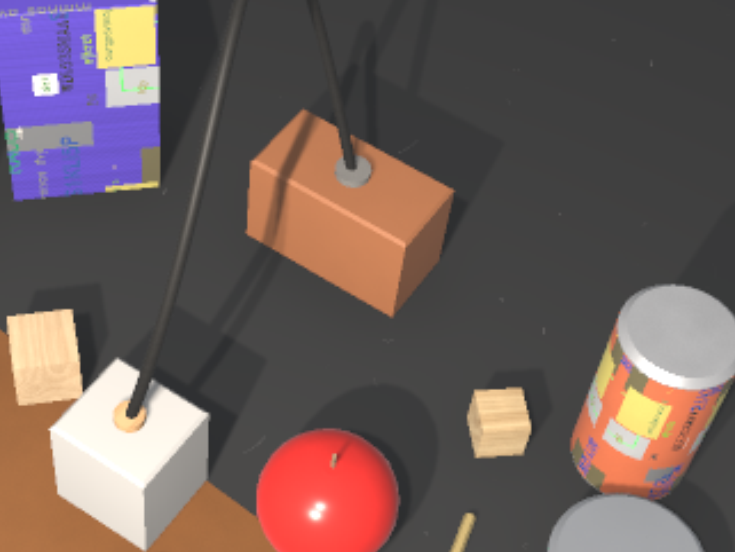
> Which one's nearer, the spot at (58, 438) or the spot at (360, 117)?
a. the spot at (360, 117)
b. the spot at (58, 438)
b. the spot at (58, 438)
> Find the distance between the block at (498, 422) and the spot at (360, 117).
a. 47.9 cm
b. 26.4 cm
b. 26.4 cm
> Distance of the spot at (198, 534) from the lens?
a. 82.3 cm
b. 231.6 cm
c. 138.0 cm
a. 82.3 cm
> i need the depth for the block at (498, 422)
a. 40.0 cm
b. 85.5 cm
c. 18.7 cm
d. 182.5 cm
b. 85.5 cm
> Report the point-to-point distance between the spot at (117, 8) and the spot at (340, 131).
a. 6.4 cm
b. 14.1 cm
c. 31.0 cm
d. 2.9 cm
b. 14.1 cm
> What's the camera depth reading for the spot at (117, 8)?
a. 176.5 cm
b. 84.8 cm
c. 367.2 cm
d. 40.8 cm
b. 84.8 cm
> Where along the depth axis is the spot at (340, 131), counting from the camera?
a. 129.6 cm
b. 87.9 cm
b. 87.9 cm
